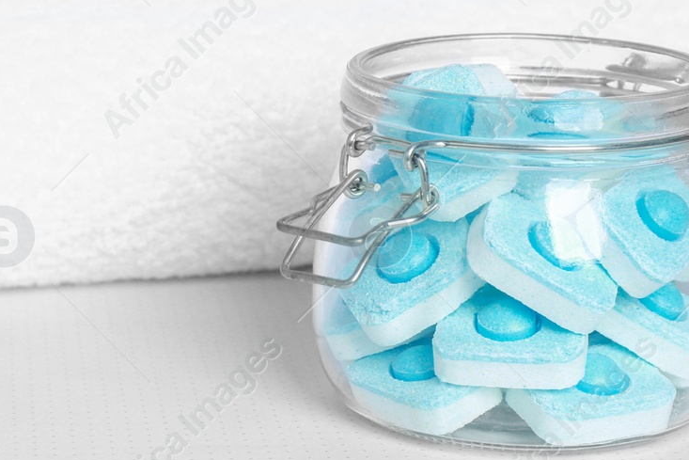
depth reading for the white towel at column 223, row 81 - 555 millimetres
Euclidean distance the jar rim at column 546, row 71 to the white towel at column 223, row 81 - 90 millimetres
